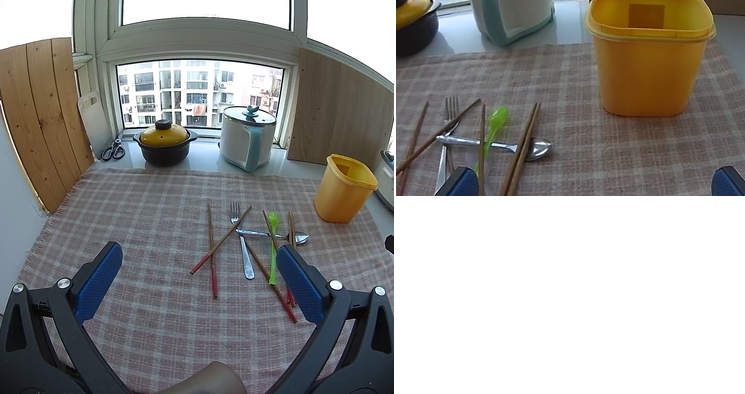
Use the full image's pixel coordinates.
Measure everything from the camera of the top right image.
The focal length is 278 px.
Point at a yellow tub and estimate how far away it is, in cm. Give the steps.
Pixel: (649, 54)
Opposite edges: (594, 51), (704, 51)
Apparent size = 704 - 594 = 110 px
True size ≈ 12.2 cm
Distance = focal length * true size / apparent size = 278 * 12.2 / 110 = 30.8 cm
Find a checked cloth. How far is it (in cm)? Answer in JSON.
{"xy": [646, 194], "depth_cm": 28.9}
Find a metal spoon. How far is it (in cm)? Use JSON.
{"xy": [511, 147], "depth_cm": 33.7}
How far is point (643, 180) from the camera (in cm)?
30.1
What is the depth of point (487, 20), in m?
0.435
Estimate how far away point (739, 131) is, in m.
0.342
